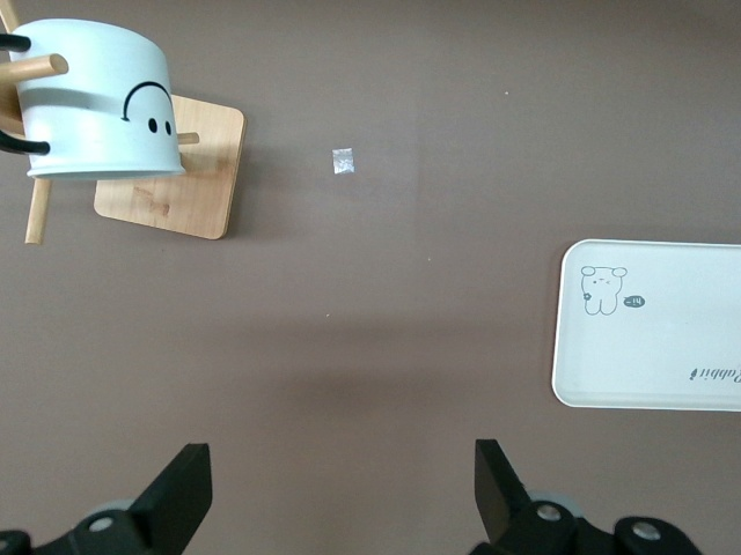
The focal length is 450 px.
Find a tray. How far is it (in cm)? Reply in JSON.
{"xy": [650, 324], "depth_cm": 58.0}
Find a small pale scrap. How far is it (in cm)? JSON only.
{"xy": [343, 155], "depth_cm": 55.2}
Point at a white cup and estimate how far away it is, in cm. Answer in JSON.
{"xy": [98, 120], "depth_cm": 26.9}
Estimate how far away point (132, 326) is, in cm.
57.2
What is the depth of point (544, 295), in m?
0.58
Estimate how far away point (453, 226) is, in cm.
56.4
